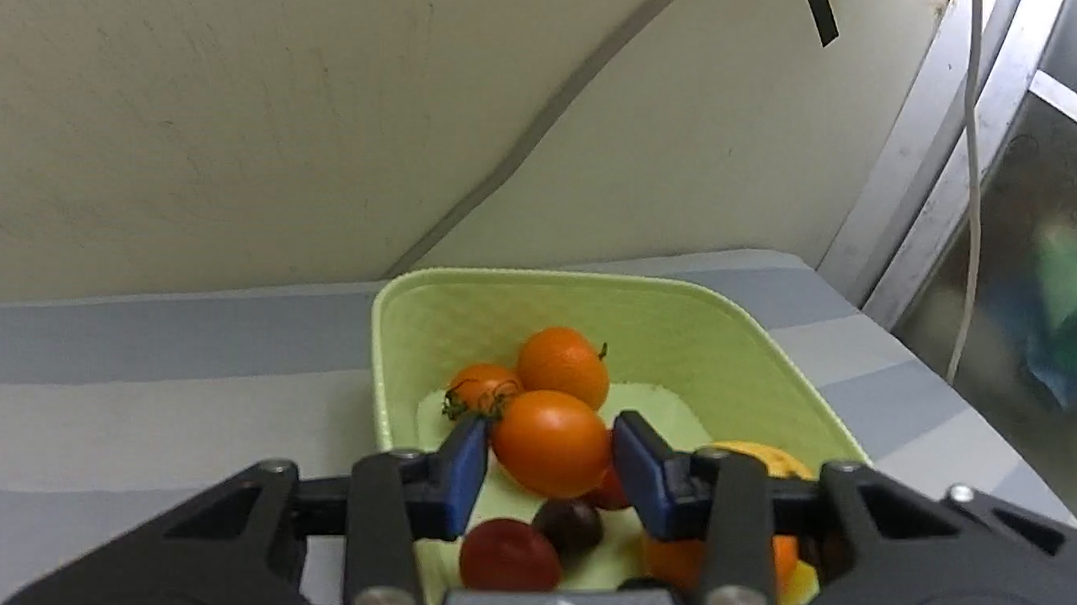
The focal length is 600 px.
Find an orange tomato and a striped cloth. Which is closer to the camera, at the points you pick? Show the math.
Orange tomato: at (555, 360), depth ~ 23.2 cm
Striped cloth: at (58, 425), depth ~ 17.0 cm
Depths: 17.0 < 23.2
Closer: striped cloth
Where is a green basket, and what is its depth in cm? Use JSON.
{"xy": [689, 360], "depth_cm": 29.0}
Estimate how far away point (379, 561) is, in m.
0.068
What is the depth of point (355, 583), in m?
0.063
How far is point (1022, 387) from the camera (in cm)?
44.3
